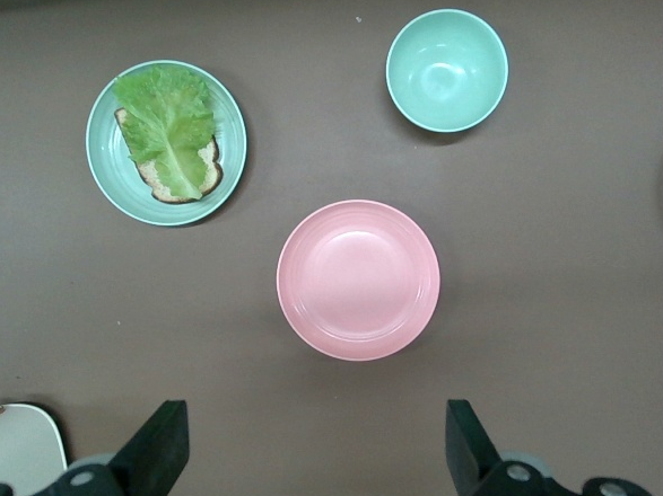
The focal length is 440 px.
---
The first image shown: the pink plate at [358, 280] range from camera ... 55 centimetres
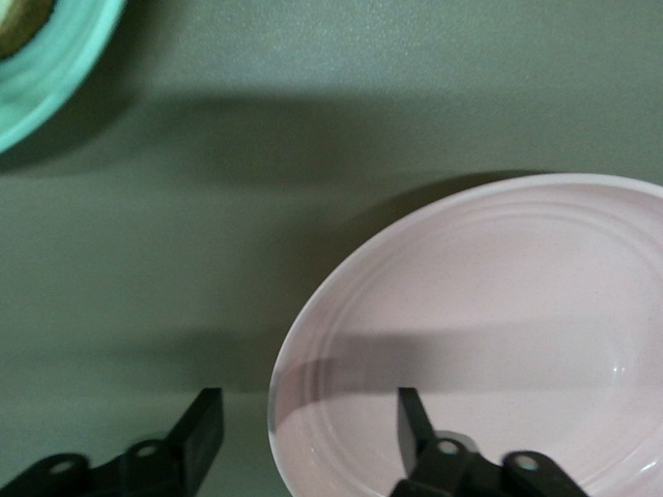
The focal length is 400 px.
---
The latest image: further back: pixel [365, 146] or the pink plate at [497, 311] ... The pink plate at [497, 311]
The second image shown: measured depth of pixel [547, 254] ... 15 centimetres
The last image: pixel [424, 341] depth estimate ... 17 centimetres
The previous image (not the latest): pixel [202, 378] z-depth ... 58 centimetres
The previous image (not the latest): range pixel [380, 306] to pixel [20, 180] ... 49 centimetres
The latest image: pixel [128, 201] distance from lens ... 15 centimetres
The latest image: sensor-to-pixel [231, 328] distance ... 17 centimetres
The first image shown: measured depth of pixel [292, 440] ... 58 centimetres
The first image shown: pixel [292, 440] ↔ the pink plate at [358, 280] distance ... 23 centimetres
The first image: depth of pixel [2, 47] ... 57 centimetres
